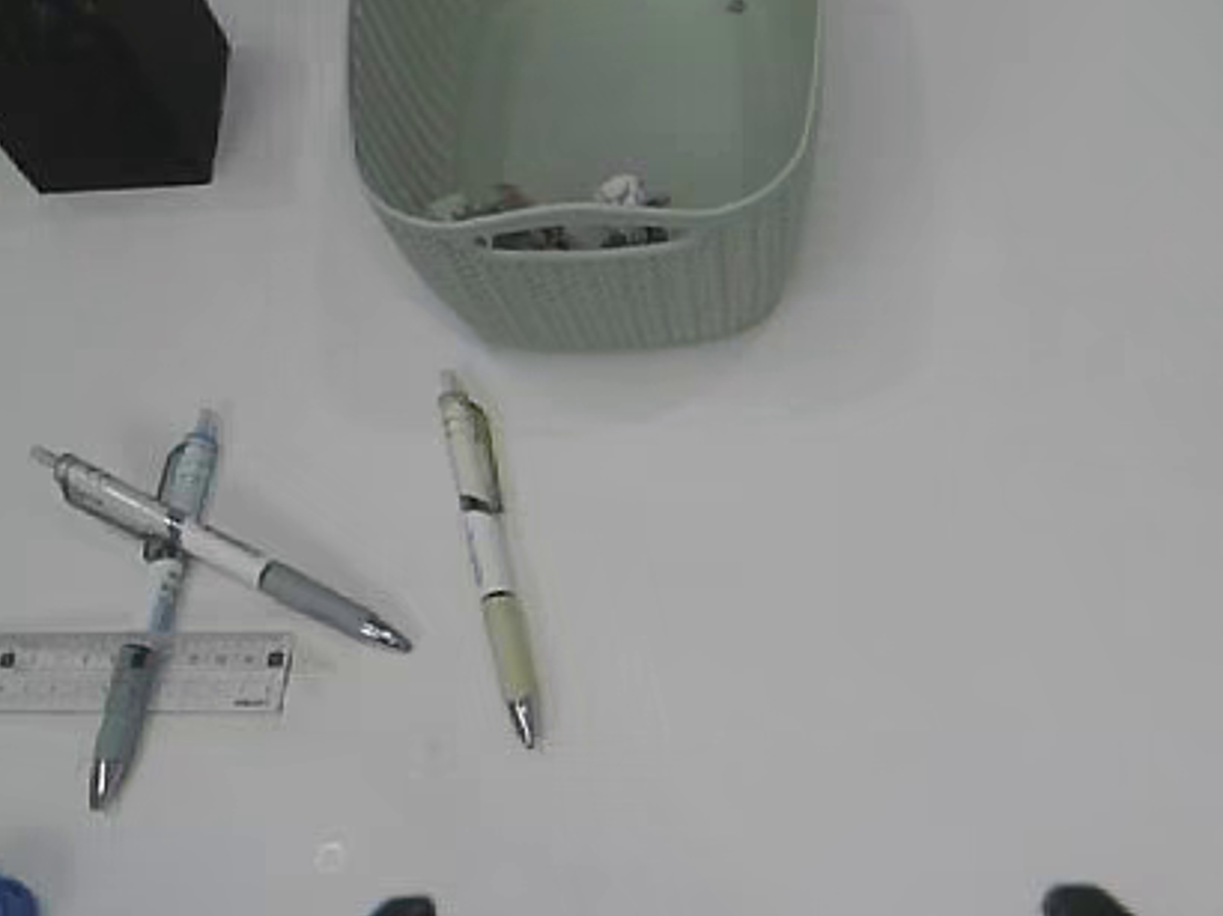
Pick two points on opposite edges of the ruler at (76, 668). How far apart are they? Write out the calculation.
Actual size ~ 2.8 cm
Edges: (76, 634), (76, 711)
Size in pixels = 711 - 634 = 77 px
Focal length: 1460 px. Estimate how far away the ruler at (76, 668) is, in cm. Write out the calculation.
Distance = focal length * actual size / size in pixels = 1460 * 2.8 / 77 = 53.1 cm
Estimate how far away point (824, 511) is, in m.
0.51
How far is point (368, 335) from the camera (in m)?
0.56
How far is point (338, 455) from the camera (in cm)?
53.6
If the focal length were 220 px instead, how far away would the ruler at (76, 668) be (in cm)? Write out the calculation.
Distance = focal length * actual size / size in pixels = 220 * 2.8 / 77 = 8.0 cm
